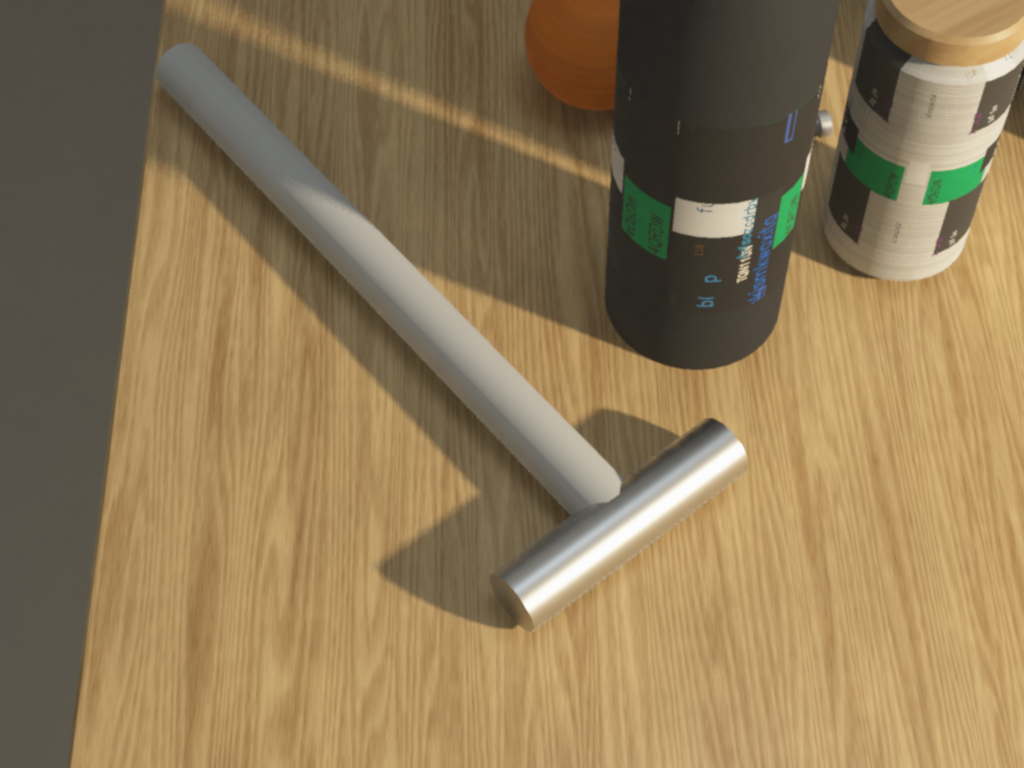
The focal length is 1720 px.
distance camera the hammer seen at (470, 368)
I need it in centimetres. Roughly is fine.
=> 70 cm
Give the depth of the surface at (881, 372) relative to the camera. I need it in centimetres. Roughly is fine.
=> 72 cm
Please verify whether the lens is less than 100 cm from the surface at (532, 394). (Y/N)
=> Y
